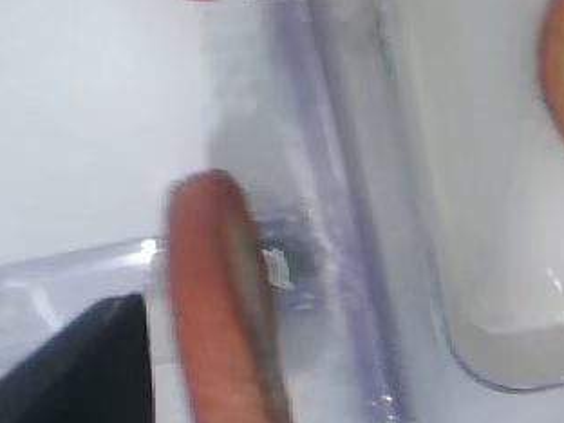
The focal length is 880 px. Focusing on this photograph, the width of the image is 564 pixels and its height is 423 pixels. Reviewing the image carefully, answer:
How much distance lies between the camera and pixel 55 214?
0.304m

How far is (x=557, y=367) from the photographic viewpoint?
0.307 m

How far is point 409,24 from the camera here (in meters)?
0.285

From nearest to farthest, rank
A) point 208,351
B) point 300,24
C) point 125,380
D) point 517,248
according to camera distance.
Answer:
point 125,380 → point 208,351 → point 300,24 → point 517,248

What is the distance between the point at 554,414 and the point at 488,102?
123mm

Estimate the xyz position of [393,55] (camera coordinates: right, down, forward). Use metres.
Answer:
(0.036, -0.051, 0.287)

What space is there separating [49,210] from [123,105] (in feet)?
0.141

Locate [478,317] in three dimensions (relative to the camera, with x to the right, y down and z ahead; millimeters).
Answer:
(71, 38, 320)

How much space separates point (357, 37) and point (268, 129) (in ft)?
0.140

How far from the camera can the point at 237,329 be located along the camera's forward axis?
21.7 centimetres

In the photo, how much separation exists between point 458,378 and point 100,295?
0.130 m

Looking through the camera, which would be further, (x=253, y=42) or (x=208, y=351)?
(x=253, y=42)

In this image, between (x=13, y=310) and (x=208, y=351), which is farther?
(x=13, y=310)

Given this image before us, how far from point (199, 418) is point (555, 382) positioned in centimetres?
14.2

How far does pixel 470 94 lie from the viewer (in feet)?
0.962

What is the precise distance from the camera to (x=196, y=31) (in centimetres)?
28.7

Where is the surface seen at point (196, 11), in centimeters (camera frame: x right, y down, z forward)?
(-2.8, -6.4, 28.5)

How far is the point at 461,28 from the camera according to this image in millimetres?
286

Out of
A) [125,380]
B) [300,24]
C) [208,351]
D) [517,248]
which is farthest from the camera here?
[517,248]

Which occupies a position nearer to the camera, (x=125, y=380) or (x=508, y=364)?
(x=125, y=380)

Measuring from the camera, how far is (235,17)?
0.286 meters

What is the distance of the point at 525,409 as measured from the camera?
13.04 inches

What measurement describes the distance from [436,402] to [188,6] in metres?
0.167
